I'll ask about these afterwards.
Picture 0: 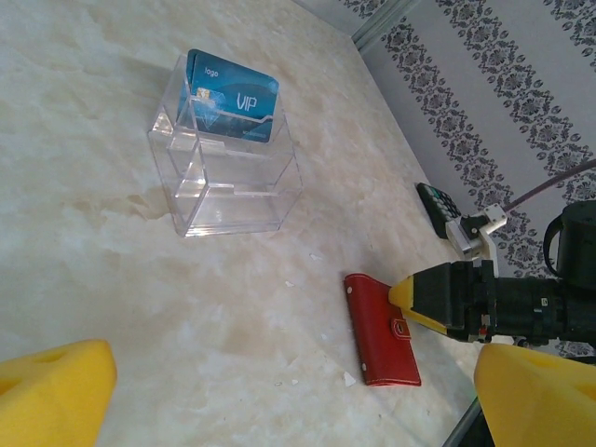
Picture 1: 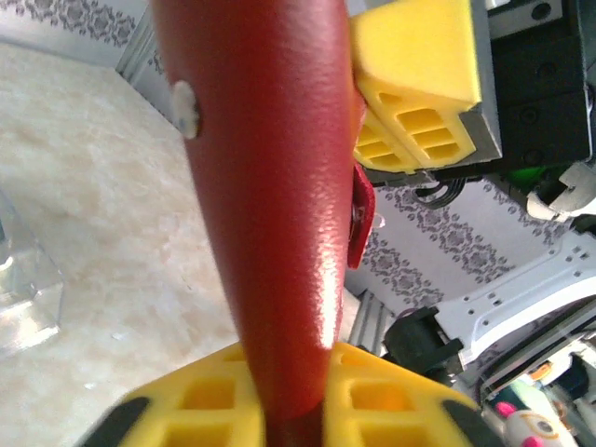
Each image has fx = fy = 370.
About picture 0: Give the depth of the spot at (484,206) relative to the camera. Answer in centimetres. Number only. 71.9
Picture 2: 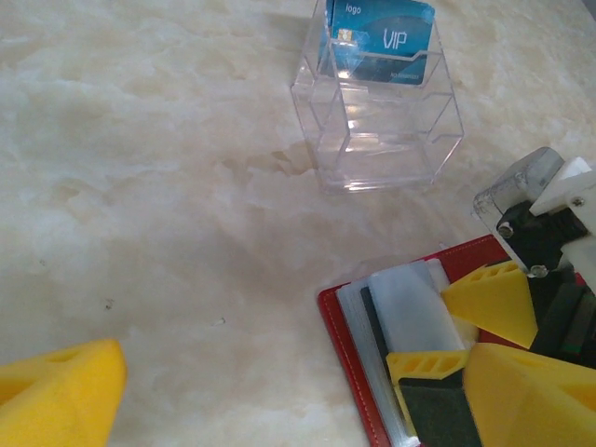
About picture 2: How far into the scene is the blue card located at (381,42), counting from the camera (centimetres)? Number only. 26.4
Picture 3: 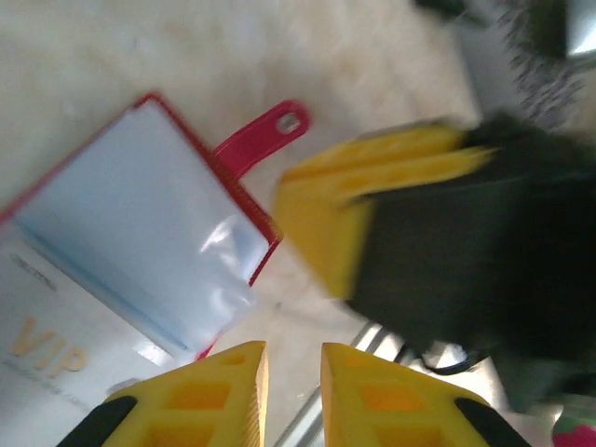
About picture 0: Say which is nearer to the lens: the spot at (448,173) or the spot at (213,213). spot at (213,213)
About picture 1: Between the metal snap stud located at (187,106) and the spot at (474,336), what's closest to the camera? metal snap stud located at (187,106)
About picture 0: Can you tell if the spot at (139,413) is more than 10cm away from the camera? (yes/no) yes
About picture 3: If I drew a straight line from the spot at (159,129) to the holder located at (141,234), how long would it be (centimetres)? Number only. 5.1
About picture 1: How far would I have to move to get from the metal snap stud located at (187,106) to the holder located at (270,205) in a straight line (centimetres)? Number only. 1.7
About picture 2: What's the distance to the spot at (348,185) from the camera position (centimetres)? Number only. 26.9
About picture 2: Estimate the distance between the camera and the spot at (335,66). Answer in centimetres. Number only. 23.6
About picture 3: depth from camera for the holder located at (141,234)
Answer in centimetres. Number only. 15.5
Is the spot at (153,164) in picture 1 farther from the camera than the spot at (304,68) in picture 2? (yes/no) yes
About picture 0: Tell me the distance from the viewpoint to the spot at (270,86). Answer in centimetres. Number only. 32.1
